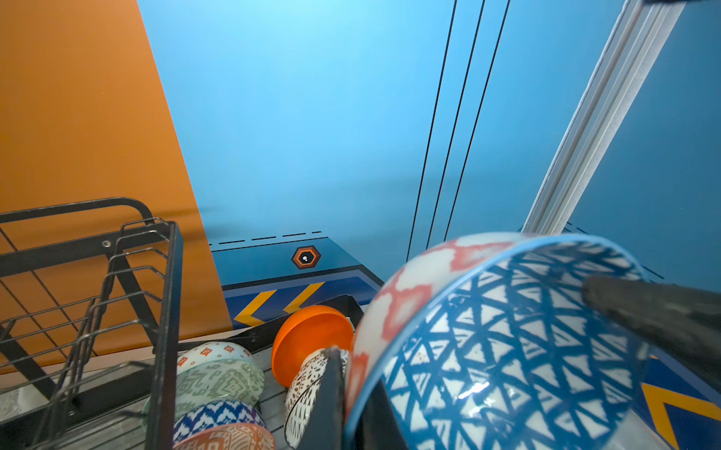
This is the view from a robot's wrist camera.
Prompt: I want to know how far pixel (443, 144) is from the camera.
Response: The distance between the camera and pixel (443, 144) comes out to 14.9 inches.

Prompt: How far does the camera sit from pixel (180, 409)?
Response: By my estimate, pixel (180, 409) is 9.5 inches from the camera.

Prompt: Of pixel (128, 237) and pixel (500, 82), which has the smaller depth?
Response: Depth-wise, of pixel (128, 237) and pixel (500, 82), the nearer is pixel (128, 237).

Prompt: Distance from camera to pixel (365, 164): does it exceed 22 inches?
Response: no

